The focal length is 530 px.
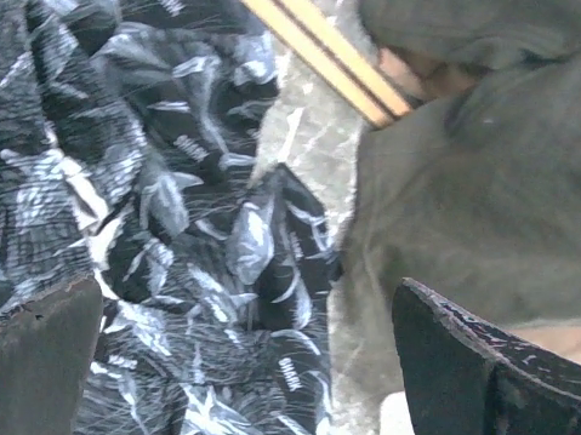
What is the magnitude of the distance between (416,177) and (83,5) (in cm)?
31.7

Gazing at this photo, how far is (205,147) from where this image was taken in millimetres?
352

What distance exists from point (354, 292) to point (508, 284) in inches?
5.44

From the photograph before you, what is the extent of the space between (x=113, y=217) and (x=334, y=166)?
9.93 inches

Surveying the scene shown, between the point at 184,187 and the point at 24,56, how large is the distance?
14.2cm

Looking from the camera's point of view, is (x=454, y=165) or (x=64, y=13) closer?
(x=64, y=13)

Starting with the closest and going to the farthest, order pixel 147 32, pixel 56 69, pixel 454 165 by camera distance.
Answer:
pixel 56 69, pixel 147 32, pixel 454 165

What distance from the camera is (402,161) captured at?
1.664ft

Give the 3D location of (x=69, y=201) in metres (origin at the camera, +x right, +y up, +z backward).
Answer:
(-0.108, 0.008, -0.250)

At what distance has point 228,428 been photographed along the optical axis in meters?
0.333

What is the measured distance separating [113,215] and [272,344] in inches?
6.51

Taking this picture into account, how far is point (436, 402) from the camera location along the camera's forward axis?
11.2cm

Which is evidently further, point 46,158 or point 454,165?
point 454,165

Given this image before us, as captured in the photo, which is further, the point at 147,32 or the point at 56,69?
the point at 147,32

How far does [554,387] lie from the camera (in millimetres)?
75

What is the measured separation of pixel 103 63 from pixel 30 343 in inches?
9.63

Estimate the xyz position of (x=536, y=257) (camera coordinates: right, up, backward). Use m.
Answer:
(0.170, -0.028, -0.368)

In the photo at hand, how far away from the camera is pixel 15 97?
23.7 centimetres

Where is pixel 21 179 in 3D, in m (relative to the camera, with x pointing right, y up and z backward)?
(-0.128, 0.018, -0.243)

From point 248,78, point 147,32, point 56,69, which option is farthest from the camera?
point 248,78

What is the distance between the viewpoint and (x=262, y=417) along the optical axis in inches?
13.17

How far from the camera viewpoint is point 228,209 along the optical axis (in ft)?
1.201

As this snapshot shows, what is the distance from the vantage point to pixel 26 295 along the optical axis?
0.256 m
